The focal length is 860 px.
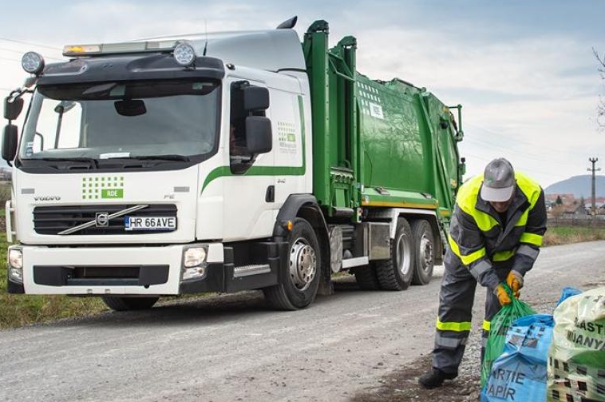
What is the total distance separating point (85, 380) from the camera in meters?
6.35

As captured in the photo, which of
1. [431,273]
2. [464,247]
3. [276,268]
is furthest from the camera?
[431,273]

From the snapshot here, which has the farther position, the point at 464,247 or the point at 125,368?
the point at 125,368

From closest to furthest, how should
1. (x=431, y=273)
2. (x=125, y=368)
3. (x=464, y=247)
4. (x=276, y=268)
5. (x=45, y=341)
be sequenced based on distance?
(x=464, y=247) → (x=125, y=368) → (x=45, y=341) → (x=276, y=268) → (x=431, y=273)

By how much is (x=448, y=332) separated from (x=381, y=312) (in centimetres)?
448

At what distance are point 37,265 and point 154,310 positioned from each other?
2.25 metres

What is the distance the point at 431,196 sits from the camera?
15000 millimetres

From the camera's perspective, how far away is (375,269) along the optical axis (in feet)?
43.4

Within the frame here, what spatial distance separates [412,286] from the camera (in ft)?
46.5

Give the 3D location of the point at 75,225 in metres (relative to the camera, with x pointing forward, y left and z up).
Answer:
(8.98, 2.32, -0.25)

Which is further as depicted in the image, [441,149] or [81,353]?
[441,149]

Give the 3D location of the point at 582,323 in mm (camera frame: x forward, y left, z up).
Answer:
(4063, -1333, -583)

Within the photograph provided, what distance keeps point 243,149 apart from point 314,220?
2.08m

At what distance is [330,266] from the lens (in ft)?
36.5

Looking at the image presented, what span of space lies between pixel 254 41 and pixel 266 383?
17.5 ft

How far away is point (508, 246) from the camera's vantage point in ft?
18.2

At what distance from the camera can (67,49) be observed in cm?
995

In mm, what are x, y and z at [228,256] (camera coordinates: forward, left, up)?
(9113, 770, -576)

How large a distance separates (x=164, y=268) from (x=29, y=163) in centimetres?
188

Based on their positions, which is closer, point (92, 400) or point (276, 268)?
point (92, 400)

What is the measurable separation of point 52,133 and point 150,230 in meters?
1.61

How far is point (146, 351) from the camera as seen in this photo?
7.58 meters

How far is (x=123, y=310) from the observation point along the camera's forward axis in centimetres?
1113
